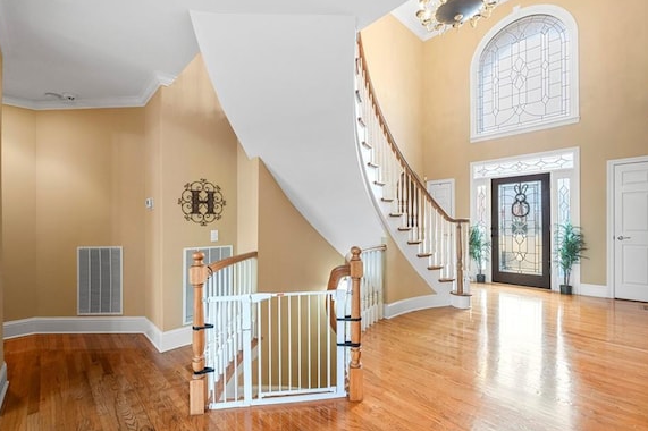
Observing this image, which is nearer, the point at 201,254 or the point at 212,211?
the point at 201,254

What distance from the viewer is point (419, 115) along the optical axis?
7.58 m

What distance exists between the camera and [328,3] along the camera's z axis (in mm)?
2097

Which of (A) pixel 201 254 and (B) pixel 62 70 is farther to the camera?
(B) pixel 62 70

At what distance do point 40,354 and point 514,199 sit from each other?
23.5 ft

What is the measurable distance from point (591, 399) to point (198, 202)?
3.79m

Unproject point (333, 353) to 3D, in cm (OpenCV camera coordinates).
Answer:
(11, 177, 429)

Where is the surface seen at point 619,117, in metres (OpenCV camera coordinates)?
(4.48, -1.50, 5.11)

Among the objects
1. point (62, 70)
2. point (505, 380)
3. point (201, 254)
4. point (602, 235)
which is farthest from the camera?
point (602, 235)

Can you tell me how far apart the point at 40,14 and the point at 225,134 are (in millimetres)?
1939

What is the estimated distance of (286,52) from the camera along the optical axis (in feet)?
7.87

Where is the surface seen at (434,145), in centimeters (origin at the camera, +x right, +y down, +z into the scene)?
(244, -156, 740)

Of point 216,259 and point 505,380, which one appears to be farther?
point 216,259

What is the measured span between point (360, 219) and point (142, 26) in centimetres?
267

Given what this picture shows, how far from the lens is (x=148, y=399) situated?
2.39 m

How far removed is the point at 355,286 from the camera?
2.41 metres

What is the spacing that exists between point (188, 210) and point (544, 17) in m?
6.84

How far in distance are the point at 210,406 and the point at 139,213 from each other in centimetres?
260

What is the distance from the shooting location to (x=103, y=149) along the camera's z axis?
153 inches

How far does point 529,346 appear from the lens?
320 cm

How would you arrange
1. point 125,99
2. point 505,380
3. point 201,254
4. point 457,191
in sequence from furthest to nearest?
point 457,191 > point 125,99 > point 505,380 > point 201,254

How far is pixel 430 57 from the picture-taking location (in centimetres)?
754

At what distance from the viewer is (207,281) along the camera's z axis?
2386mm
